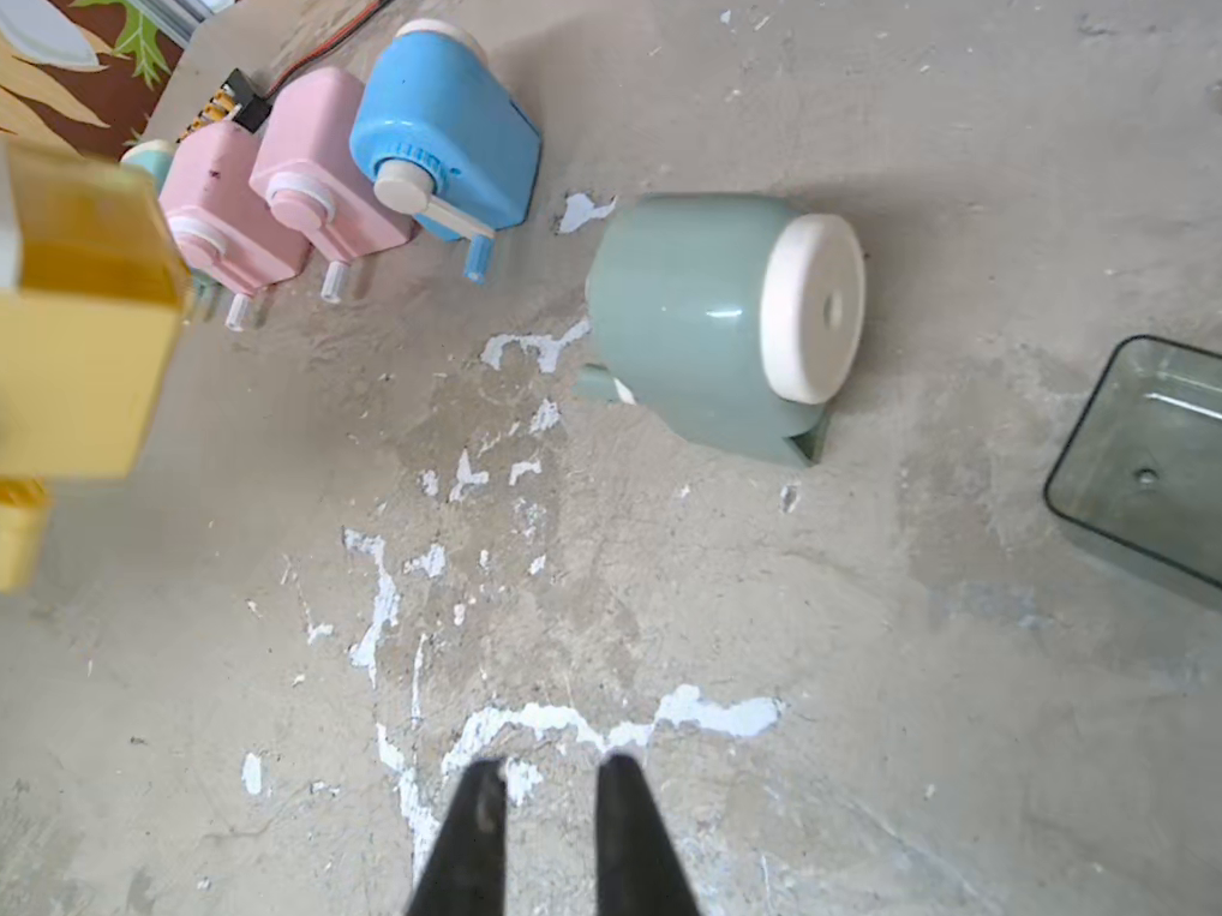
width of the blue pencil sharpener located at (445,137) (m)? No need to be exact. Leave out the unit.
0.09
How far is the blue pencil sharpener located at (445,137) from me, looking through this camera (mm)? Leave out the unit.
357
